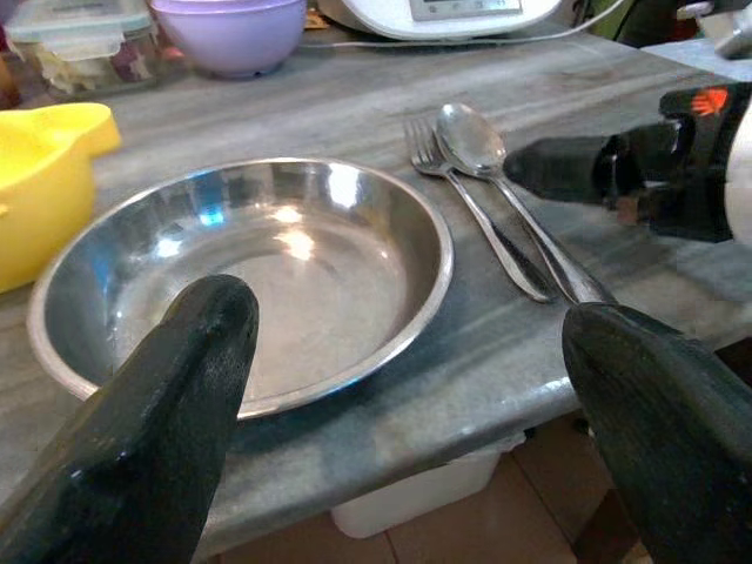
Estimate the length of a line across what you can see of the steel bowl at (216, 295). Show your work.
True size ~ 15.8 cm
Edges: (29, 333), (451, 248)
Apparent size = sqrt((451 - 29)**2 + (333 - 248)**2) = 430 px
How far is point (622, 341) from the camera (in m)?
0.080
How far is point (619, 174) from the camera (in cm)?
19.7
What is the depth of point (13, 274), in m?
0.205
